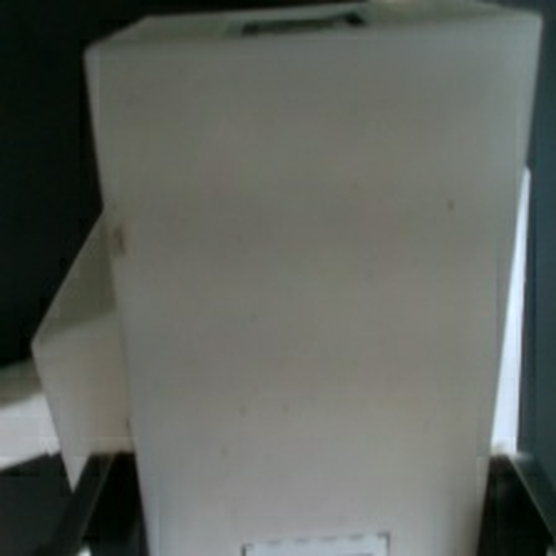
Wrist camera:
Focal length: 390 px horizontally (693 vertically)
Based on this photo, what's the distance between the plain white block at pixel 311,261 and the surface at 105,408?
0.072 m.

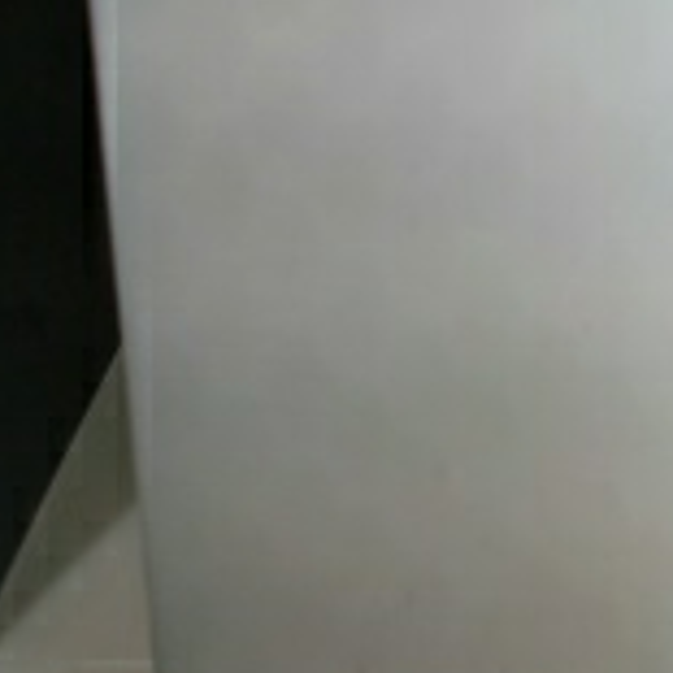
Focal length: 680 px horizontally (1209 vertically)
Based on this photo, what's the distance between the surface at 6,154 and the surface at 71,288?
0.029 m.

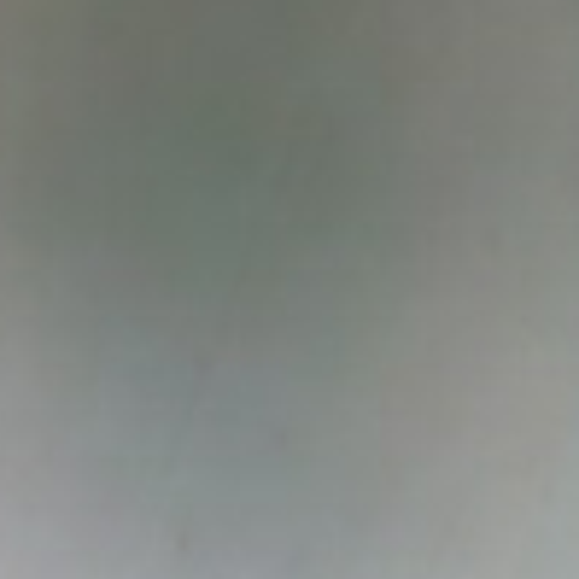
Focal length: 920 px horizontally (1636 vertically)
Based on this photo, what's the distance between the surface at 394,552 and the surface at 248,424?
0.010 m.

